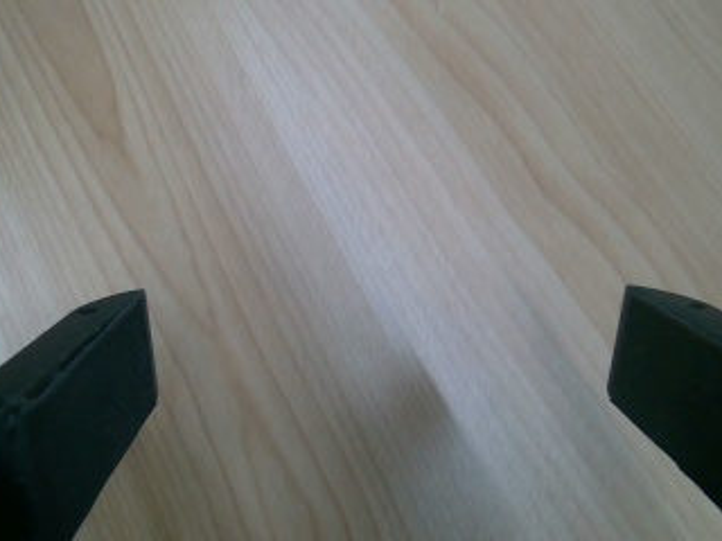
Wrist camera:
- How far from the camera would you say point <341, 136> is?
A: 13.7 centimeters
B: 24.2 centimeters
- A
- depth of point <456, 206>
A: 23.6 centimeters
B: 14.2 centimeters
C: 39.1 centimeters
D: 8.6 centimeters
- B
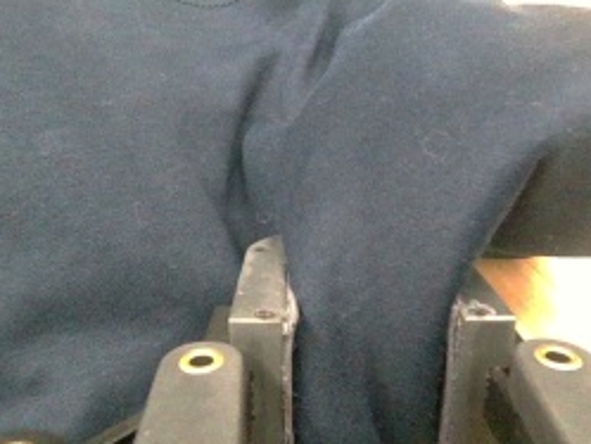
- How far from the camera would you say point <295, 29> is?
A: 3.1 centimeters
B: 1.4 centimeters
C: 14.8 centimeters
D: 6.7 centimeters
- C
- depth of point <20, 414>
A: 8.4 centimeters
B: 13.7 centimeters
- A
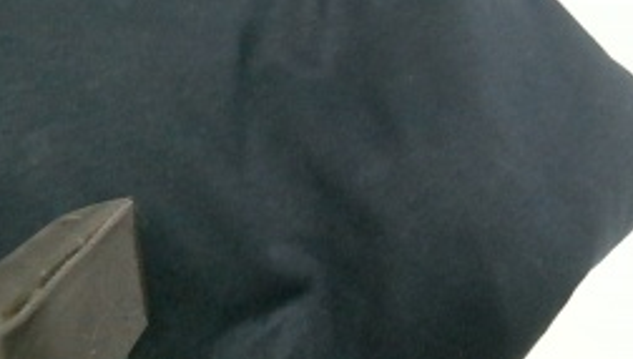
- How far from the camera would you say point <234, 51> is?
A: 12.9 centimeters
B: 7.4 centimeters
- A
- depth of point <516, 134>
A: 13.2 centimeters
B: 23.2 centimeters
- A
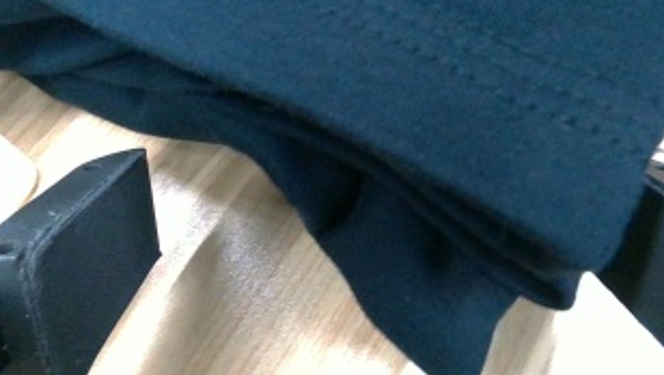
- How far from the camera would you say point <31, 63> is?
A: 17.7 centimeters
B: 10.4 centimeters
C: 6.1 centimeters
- B
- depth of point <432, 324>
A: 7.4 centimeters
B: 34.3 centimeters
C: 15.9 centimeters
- A
